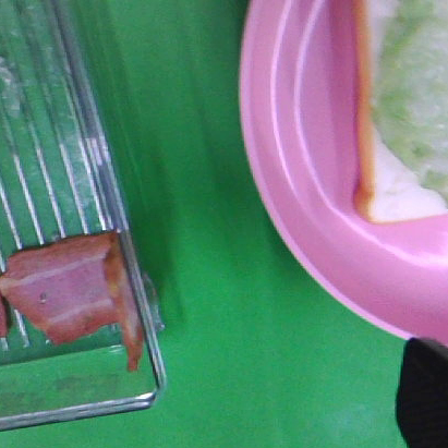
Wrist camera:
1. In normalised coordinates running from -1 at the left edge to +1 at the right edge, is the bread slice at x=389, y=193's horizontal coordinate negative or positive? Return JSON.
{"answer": "positive"}
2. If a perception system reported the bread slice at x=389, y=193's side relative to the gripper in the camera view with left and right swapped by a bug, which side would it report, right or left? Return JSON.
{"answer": "left"}
